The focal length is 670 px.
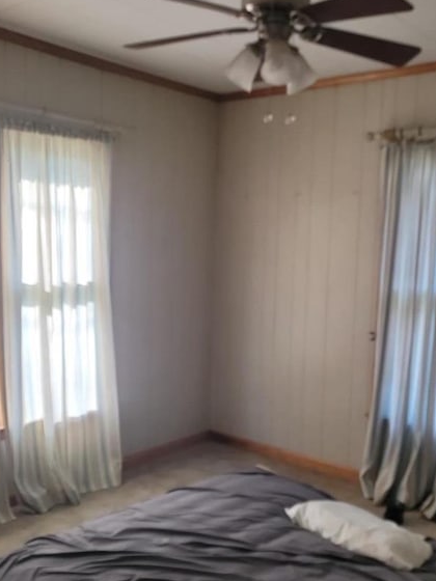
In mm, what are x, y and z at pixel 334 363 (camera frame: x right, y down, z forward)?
(791, 496, 4479)

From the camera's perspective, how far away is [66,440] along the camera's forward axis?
3.98m

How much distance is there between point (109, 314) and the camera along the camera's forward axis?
4173 millimetres

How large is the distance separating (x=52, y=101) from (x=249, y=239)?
1.71 metres

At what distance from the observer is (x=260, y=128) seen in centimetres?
481

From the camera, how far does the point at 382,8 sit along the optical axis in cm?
215

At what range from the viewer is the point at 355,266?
14.3ft

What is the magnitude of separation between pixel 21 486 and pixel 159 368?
4.43 feet

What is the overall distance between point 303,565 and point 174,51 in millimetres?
2871

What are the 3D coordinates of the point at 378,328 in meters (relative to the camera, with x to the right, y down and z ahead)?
(0.99, 0.23, 4.09)

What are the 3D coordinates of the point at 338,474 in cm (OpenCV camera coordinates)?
(82, 124, 444)

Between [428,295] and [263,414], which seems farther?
[263,414]

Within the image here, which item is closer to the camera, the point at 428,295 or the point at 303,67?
the point at 303,67

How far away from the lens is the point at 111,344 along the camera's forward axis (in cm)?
418

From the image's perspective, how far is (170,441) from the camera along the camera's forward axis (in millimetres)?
4892

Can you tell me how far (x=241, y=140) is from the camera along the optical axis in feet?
16.2

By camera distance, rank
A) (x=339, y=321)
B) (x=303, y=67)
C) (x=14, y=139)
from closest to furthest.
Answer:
(x=303, y=67)
(x=14, y=139)
(x=339, y=321)

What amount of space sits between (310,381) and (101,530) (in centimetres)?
215

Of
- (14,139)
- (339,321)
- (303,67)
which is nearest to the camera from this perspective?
(303,67)

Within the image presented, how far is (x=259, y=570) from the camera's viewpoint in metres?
2.50

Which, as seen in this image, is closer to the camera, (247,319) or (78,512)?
(78,512)

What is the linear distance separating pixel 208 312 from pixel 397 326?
1630 millimetres

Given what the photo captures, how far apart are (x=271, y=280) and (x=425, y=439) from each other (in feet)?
5.16
